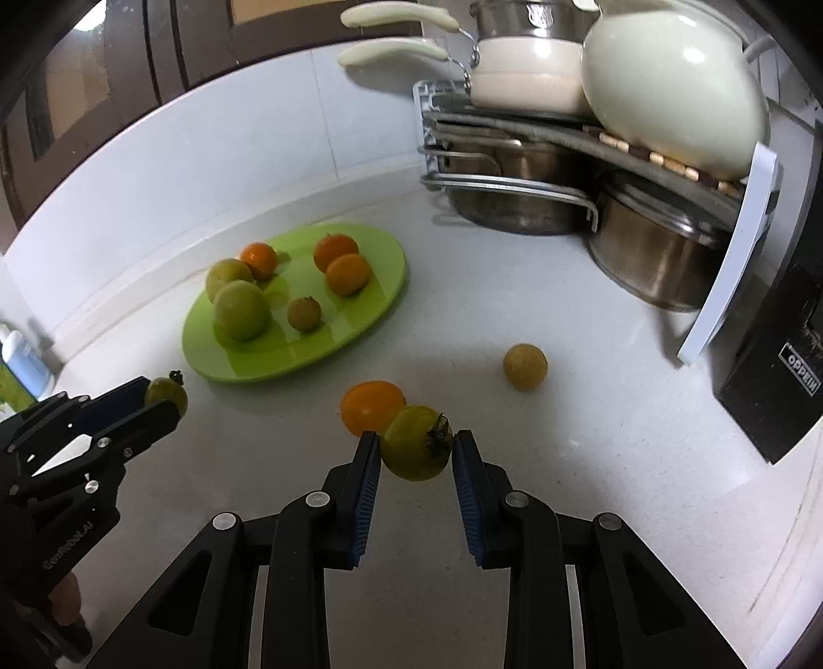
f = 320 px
Looking at the small yellow-brown fruit at (x=524, y=367), how wide is it? Give it in centimetres. Tell me briefly. Around 2.8 centimetres, I'd say.
Between the orange at (x=371, y=406) and the plate at (x=380, y=304), what's closest to the camera? Tell me briefly. The orange, I think.
camera to the small yellow-brown fruit at (x=524, y=367) distance pls
Give it in centimetres. Tell me briefly. Close to 17.4 centimetres.
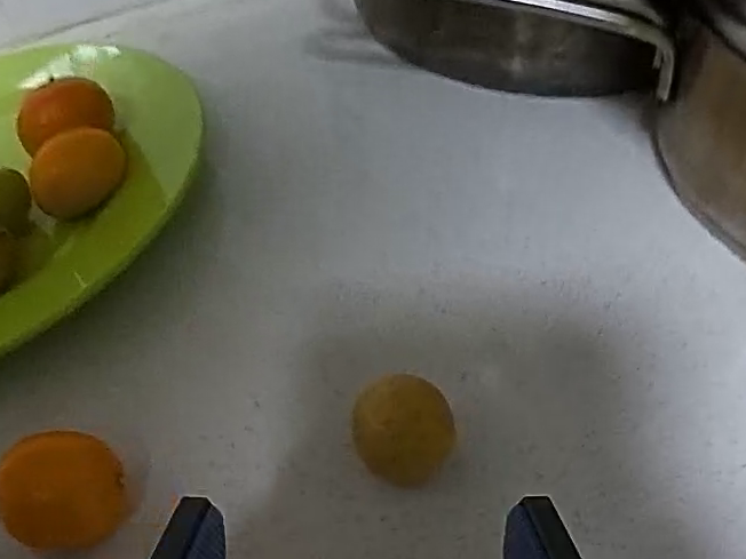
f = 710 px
Looking at the yellowish fruit at (x=403, y=426), how wide is it? Give it in centimetres. Tell me briefly. Around 2.7 centimetres, I'd say.
camera to the yellowish fruit at (x=403, y=426) distance pls
Give it in centimetres. Tell me briefly. Close to 17.4 centimetres.
